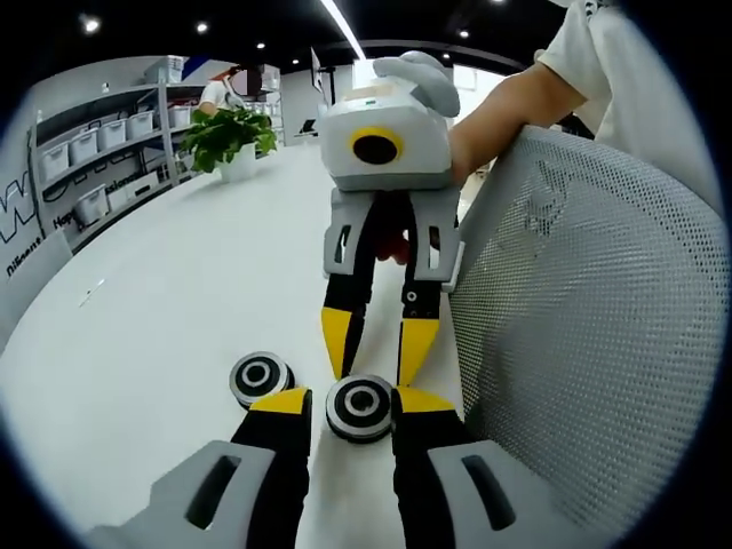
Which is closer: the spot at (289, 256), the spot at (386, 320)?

spot at (386, 320)

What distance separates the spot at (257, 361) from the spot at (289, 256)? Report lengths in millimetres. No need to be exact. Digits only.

169

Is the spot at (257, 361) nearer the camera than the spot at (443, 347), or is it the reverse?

spot at (257, 361)

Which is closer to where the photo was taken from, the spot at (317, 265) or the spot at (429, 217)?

spot at (429, 217)

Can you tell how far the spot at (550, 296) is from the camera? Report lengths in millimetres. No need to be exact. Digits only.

134

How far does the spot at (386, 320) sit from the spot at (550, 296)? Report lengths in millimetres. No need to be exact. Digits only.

135

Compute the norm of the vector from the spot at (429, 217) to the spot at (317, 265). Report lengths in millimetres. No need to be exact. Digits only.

159

